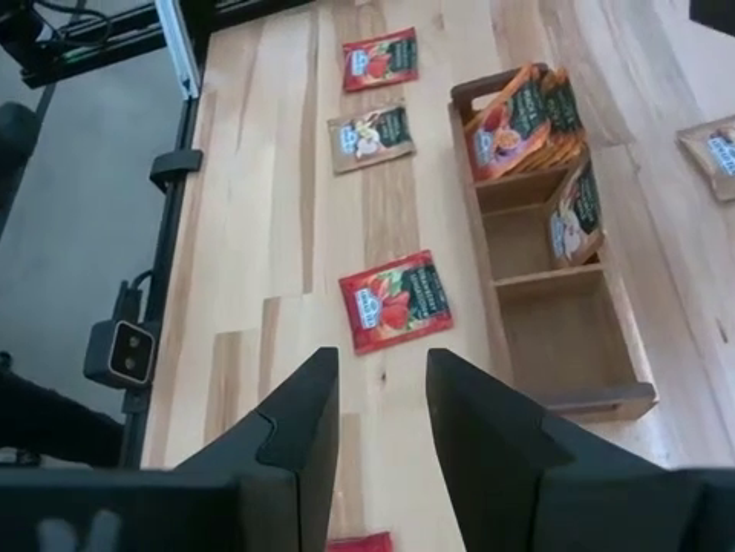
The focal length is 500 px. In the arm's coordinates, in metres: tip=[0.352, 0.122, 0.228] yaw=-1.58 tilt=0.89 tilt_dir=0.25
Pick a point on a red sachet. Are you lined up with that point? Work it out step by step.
Red sachet: pixel (397, 304)
Going straight down, the gripper lands at: (465, 481)
Gap right in the picture ≈ -0.036 m
Gap up in the picture ≈ 0.126 m
Picture right, in the arm's axes = (cos(yaw), sin(yaw)) = (cos(-1.58), sin(-1.58)) = (-0.009, -1.000)
Picture up, in the arm's axes = (-sin(yaw), cos(yaw)) = (1.000, -0.009)
Move = gap right · picture right + gap up · picture up = -0.036 · (-0.009, -1.000) + 0.126 · (1.000, -0.009) = (0.126, 0.035) m
Goal = tip + move = (0.352, 0.122) + (0.126, 0.035) = (0.478, 0.157) m
Length of the move = √(0.126² + 0.035²) = 0.131 m
Lined up (within 0.02 m)? 0.131 ≥ 0.02, so no
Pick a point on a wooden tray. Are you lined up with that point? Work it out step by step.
Wooden tray: pixel (559, 313)
Going straight down, the gripper lands at: (465, 481)
Gap right in the picture ≈ 0.074 m
Gap up in the picture ≈ 0.103 m
Picture right, in the arm's axes = (cos(yaw), sin(yaw)) = (cos(-1.58), sin(-1.58)) = (-0.009, -1.000)
Picture up, in the arm's axes = (-sin(yaw), cos(yaw)) = (1.000, -0.009)
Move = gap right · picture right + gap up · picture up = 0.074 · (-0.009, -1.000) + 0.103 · (1.000, -0.009) = (0.102, -0.075) m
Goal = tip + move = (0.352, 0.122) + (0.102, -0.075) = (0.454, 0.047) m
Length of the move = √(0.102² + (-0.075)²) = 0.127 m
Lined up (within 0.02 m)? 0.127 ≥ 0.02, so no
